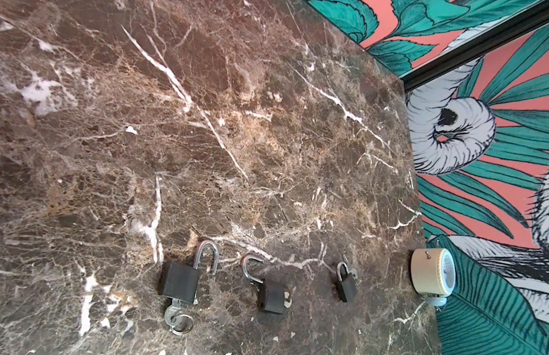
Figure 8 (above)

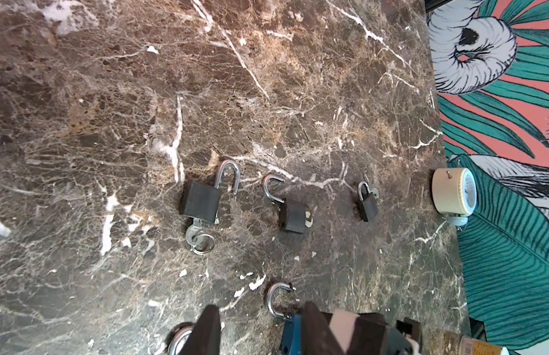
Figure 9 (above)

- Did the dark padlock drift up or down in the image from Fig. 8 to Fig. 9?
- up
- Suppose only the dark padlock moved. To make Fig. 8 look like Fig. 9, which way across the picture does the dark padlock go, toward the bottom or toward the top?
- toward the top
